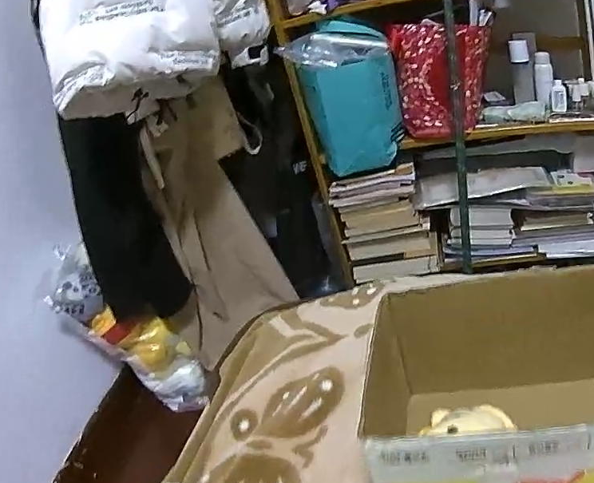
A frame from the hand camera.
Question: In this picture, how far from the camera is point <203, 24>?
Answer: 74.7 cm

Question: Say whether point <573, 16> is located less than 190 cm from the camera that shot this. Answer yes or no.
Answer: yes

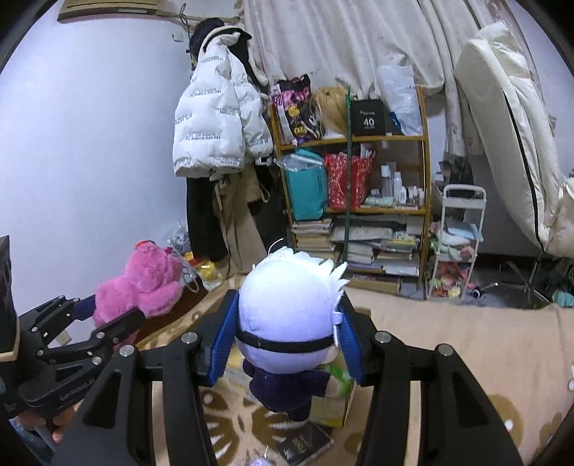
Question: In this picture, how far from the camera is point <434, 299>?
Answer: 83.3 cm

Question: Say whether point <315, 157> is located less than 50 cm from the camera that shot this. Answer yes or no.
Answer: no

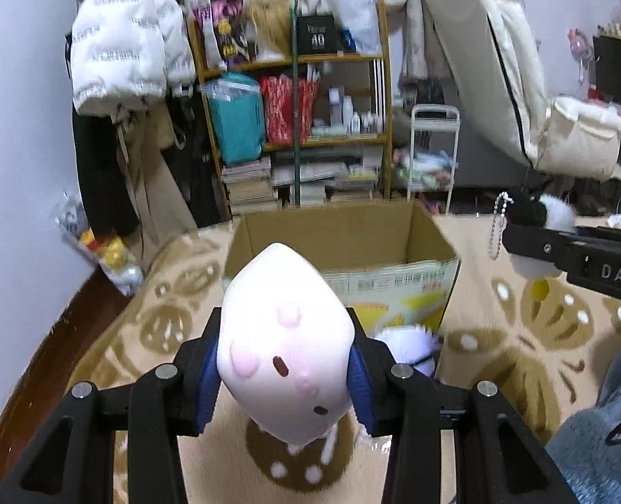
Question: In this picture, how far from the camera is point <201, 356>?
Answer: 8.5 cm

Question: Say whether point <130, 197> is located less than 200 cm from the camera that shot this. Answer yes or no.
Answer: yes

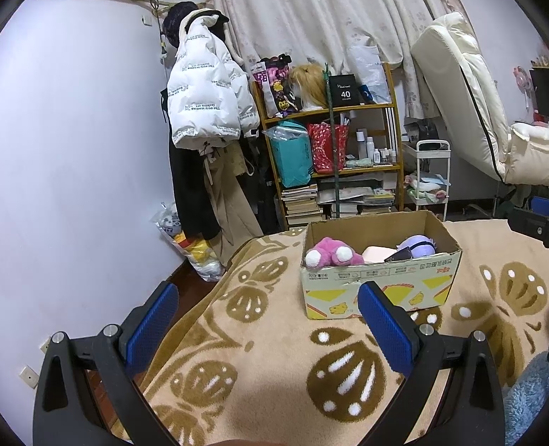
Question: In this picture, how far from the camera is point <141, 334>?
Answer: 6.3 cm

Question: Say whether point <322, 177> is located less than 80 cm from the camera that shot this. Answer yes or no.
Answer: no

